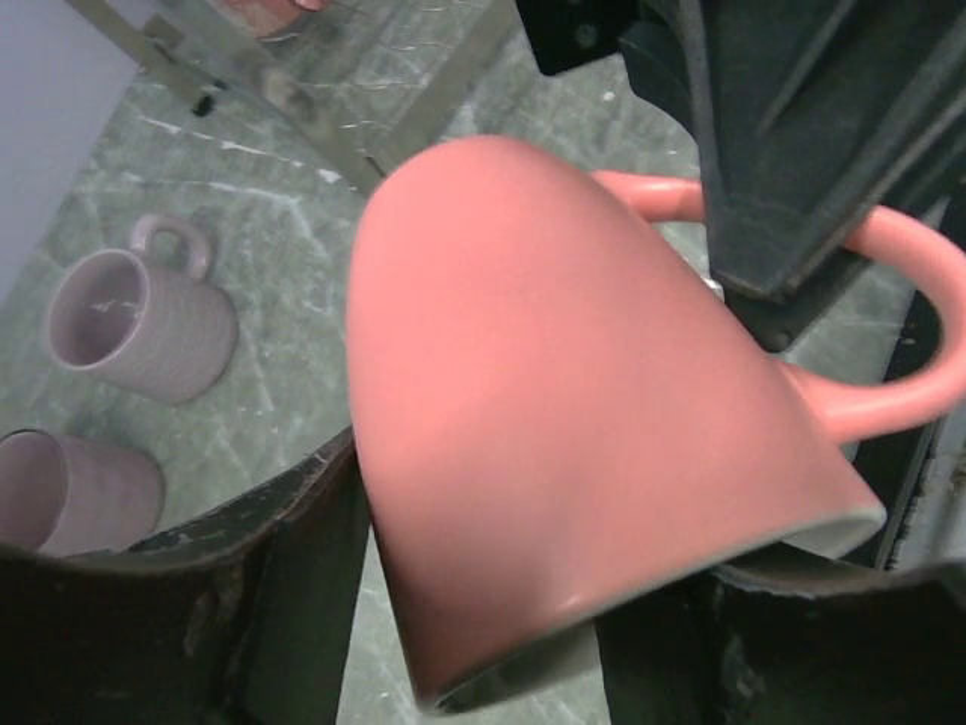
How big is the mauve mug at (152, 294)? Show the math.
Real size ≈ 13.1 cm
Edges: (121, 386), (179, 219)
Size in pixels = sqrt((179 - 121)^2 + (386 - 219)^2) = 177 px
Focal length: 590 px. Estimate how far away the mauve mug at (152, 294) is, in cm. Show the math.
Distance = focal length * real size / size in pixels = 590 * 13.1 / 177 = 43.7 cm
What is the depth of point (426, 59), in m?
0.489
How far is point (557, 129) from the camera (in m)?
0.434
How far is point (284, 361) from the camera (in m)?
0.451
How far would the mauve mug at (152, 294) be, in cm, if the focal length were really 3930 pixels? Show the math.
Distance = focal length * real size / size in pixels = 3930 * 13.1 / 177 = 290.9 cm
